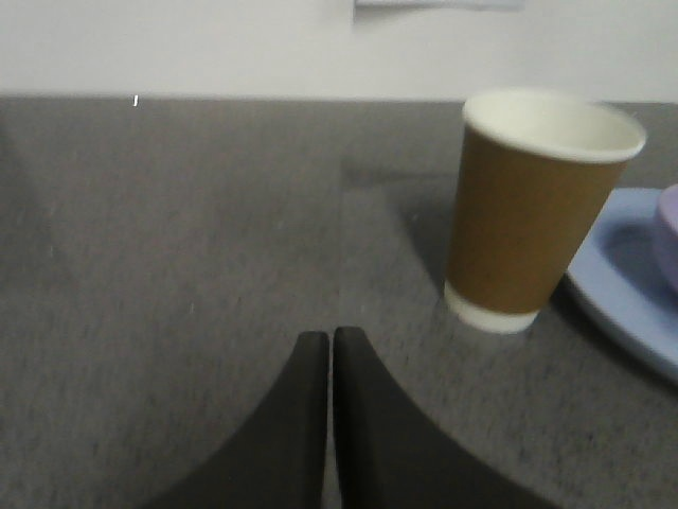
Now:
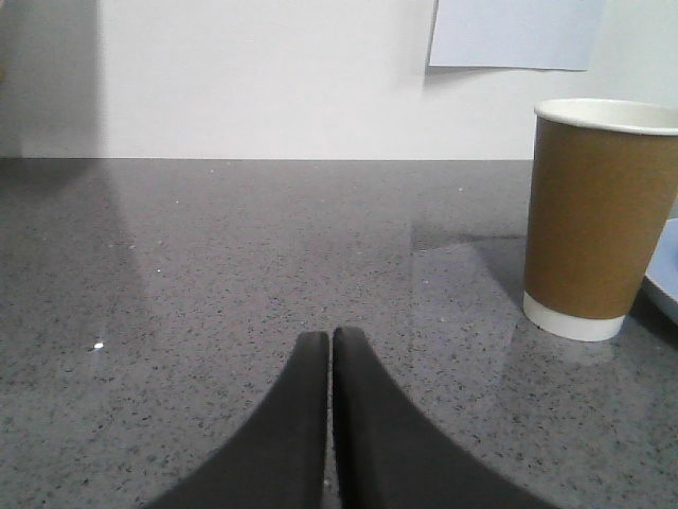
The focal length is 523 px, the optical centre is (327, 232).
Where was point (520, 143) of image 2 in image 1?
[454, 85]
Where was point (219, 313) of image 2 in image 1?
[122, 309]
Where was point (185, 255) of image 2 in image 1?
[84, 229]
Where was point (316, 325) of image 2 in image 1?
[230, 321]
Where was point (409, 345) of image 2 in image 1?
hidden
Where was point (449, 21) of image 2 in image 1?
out of view
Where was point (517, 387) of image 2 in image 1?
[432, 391]
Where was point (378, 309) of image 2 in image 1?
[297, 297]
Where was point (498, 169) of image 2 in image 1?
[427, 115]
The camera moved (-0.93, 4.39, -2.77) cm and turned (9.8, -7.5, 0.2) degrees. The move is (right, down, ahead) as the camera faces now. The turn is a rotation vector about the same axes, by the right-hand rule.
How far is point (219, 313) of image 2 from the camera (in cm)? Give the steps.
Same point in image 1: (122, 309)
Lens distortion: small
With the camera's turn undone = (122, 309) rotated by (-9.8, 7.5, -0.2) degrees = (192, 399)
Shift in y = 399 − 313 = 86 px
Pixels from centre = 399 − 232 = 167 px
Depth = (focal length × move down − pixels from centre × move ahead) / shift = (523 × 4.39 − 167 × (-2.77)) / 86 = (2295.97 − (-462.59)) / 86 = 2758.56 / 86 = 32.1 cm
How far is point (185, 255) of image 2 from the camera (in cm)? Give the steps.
Same point in image 1: (84, 229)
Lens distortion: small
With the camera's turn undone = (84, 229) rotated by (-9.8, 7.5, -0.2) degrees = (161, 318)
Shift in y = 318 − 255 = 63 px
Pixels from centre = 318 − 232 = 86 px
Depth = (focal length × move down − pixels from centre × move ahead) / shift = (523 × 4.39 − 86 × (-2.77)) / 63 = (2295.97 − (-238.22)) / 63 = 2534.19 / 63 = 40.2 cm
